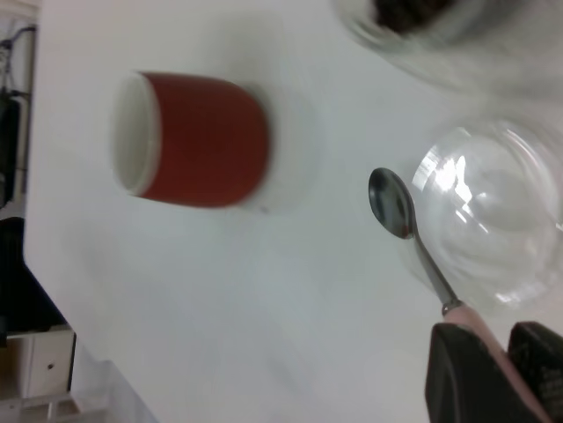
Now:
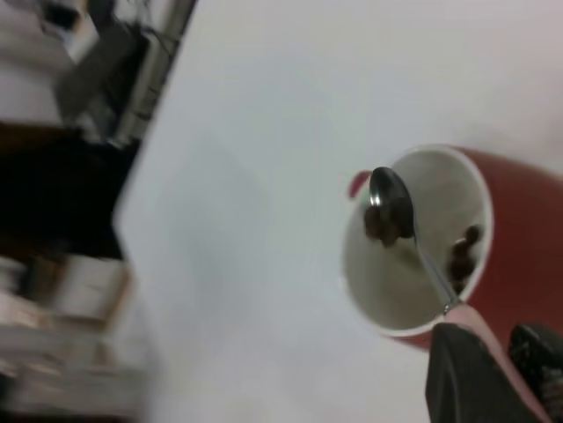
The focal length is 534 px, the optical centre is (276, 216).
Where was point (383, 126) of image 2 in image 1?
hidden
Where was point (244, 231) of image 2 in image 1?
[105, 207]
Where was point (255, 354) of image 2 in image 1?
[131, 287]
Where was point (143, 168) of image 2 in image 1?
[31, 202]
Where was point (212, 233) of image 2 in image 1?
[87, 222]
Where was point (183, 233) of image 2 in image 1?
[69, 234]
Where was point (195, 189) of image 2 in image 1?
[69, 196]
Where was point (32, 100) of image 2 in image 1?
out of view
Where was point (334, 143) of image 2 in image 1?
hidden
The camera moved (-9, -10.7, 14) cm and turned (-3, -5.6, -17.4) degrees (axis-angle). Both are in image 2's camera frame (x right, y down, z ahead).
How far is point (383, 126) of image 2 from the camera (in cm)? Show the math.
Match in image 1: hidden, so can't triangulate
Depth by eye ≈ 37.1 cm
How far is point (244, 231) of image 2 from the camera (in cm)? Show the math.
Match in image 1: (105, 207)
Lens distortion: small
Without the rotation = (105, 207) rotated by (3, 5.6, 17.4) degrees = (174, 138)
Parallax in y = 138 - 231 = -93 px
Pixels from centre = 138 - 216 = -78 px
Depth = (focal length × move down - pixels from centre × move ahead) / parallax = (534 × (-10.7) - (-78) × 14) / (-93) = (-5713.8 - (-1092)) / (-93) = -4621.8 / (-93) = 49.7 cm
